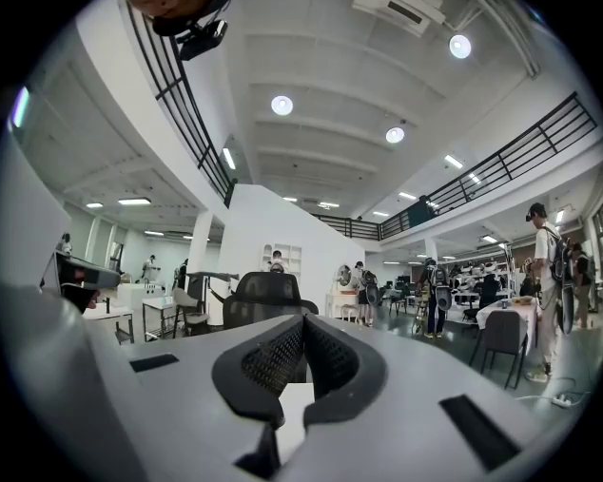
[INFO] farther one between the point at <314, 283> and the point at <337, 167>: The point at <337, 167>.
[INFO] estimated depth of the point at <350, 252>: 3.98 metres.
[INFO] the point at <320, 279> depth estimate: 3.57 metres.
